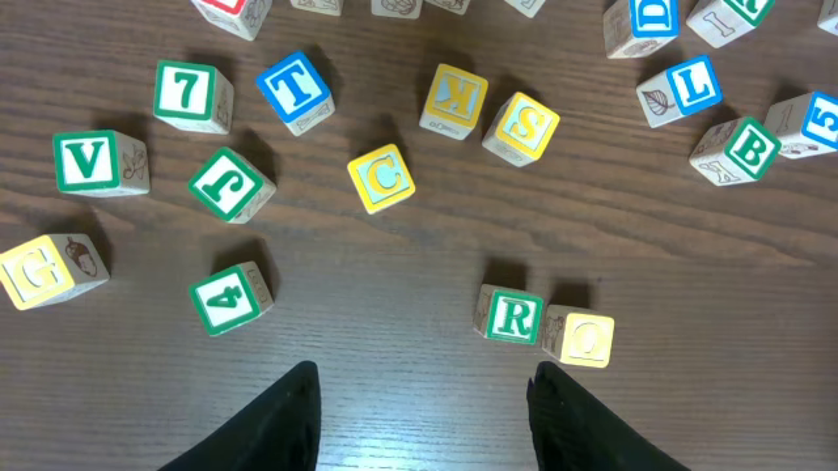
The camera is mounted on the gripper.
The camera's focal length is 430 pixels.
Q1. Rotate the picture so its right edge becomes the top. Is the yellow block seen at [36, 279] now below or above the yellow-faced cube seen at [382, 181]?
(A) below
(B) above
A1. (A) below

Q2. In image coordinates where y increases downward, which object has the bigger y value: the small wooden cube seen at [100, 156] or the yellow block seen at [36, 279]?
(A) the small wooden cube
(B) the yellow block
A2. (B) the yellow block

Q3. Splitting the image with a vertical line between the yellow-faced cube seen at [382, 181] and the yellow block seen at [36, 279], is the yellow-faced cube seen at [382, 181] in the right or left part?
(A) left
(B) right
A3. (B) right

